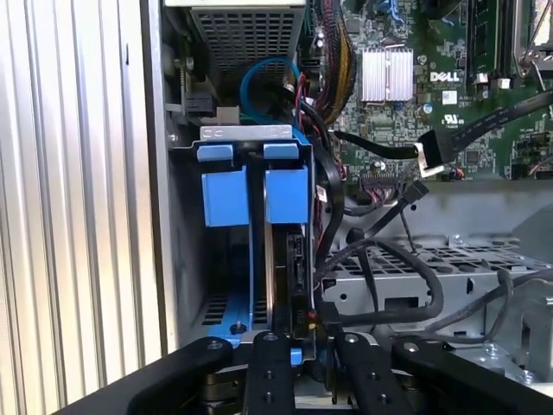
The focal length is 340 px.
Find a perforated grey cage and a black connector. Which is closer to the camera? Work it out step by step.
Perforated grey cage: pixel (240, 36), depth ≈ 17.8 cm
Black connector: pixel (436, 142), depth ≈ 12.8 cm
Compare the depths: 12.8 < 17.8
Closer to the camera: black connector
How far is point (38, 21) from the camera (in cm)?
29.6
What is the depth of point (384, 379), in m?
0.087
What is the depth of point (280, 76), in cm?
22.8
